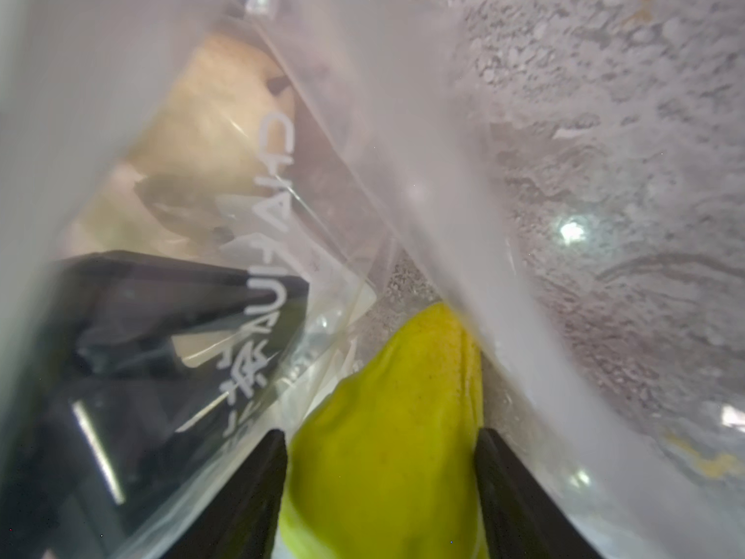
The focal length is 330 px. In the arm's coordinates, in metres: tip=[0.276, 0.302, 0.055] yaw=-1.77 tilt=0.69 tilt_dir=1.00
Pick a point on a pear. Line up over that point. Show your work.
Pear: pixel (390, 431)
Spot straight below the gripper: (379, 449)
Error right in the image: about 0.004 m
Error up in the image: about 0.007 m
Image right, in the arm's axes = (cos(yaw), sin(yaw)) = (cos(-1.77), sin(-1.77)) = (-0.198, -0.980)
Image up, in the arm's axes = (-sin(yaw), cos(yaw)) = (0.980, -0.198)
Move = error right * image right + error up * image up = 0.004 * (-0.198, -0.980) + 0.007 * (0.980, -0.198) = (0.006, -0.005) m
Goal = tip + move = (0.276, 0.302) + (0.006, -0.005) = (0.282, 0.297) m
Length of the move = sqrt(0.006^2 + (-0.005)^2) = 0.008 m
Lined up to begin with (within 0.02 m)? 0.008 < 0.02, so yes
